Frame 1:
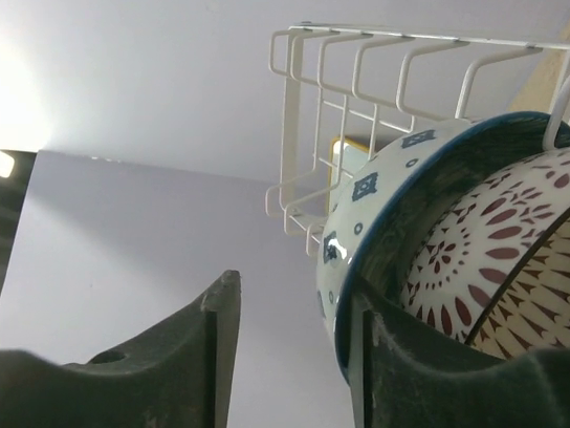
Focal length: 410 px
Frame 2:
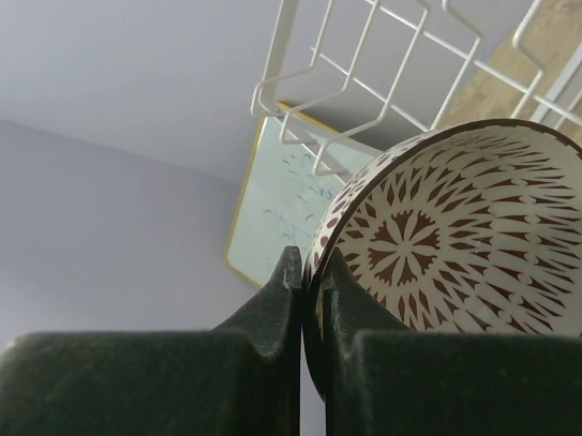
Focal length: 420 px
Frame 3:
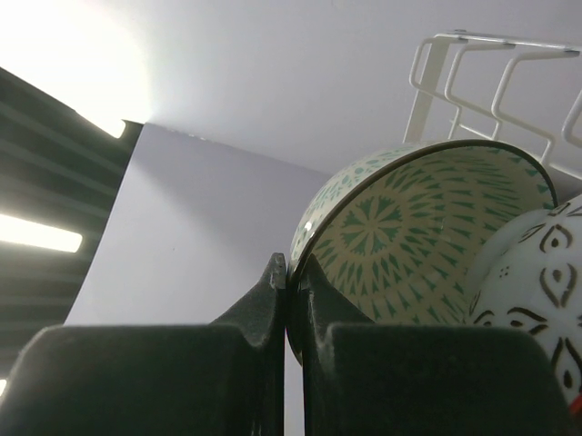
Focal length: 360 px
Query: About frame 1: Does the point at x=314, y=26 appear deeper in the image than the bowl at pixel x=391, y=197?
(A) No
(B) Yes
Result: (B)
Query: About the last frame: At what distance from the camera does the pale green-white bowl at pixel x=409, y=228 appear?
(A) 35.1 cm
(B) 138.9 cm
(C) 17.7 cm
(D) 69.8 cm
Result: (C)
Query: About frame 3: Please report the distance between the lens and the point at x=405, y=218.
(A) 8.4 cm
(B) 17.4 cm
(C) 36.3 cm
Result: (B)
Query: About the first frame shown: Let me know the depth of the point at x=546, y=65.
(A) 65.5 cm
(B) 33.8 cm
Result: (B)
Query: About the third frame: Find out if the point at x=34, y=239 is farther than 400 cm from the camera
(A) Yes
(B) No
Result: (B)
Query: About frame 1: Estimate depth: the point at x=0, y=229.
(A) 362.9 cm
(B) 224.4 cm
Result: (B)
